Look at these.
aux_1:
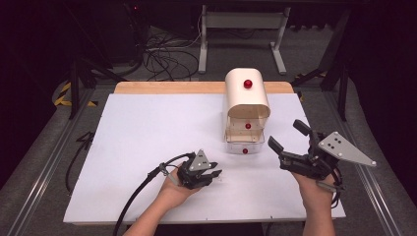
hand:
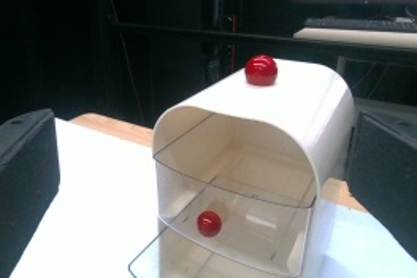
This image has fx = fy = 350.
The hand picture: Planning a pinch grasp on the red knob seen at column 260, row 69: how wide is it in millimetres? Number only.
25

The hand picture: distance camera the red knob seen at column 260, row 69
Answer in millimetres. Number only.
268

